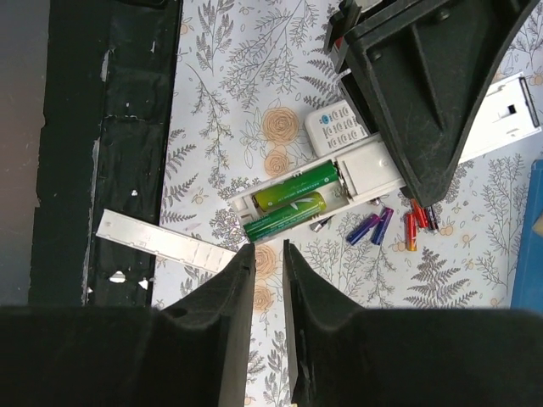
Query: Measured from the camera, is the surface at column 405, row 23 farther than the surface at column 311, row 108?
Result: no
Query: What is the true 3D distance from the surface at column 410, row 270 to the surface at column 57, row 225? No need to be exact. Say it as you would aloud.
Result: thirty-eight centimetres
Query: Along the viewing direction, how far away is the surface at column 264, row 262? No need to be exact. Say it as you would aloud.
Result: thirty-six centimetres
